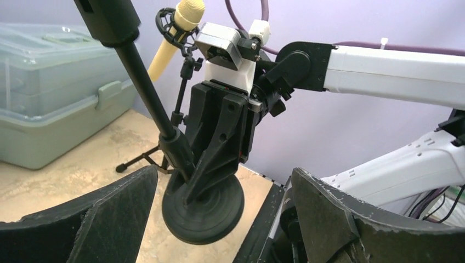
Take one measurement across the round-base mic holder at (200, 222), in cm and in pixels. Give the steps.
Real size: about 9.9 cm
Edge pixels: (164, 220), (244, 204)
Size in the image = sqrt((244 - 164)^2 + (220 - 204)^2) = 82 px
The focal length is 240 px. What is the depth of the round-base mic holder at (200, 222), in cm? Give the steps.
Distance from the camera = focal length * real size / size in the image = 240 * 9.9 / 82 = 29.0 cm
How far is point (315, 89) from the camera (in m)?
0.299
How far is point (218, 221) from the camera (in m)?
0.282
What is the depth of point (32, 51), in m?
0.383
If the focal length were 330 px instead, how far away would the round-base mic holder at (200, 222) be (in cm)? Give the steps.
Distance from the camera = focal length * real size / size in the image = 330 * 9.9 / 82 = 39.8 cm
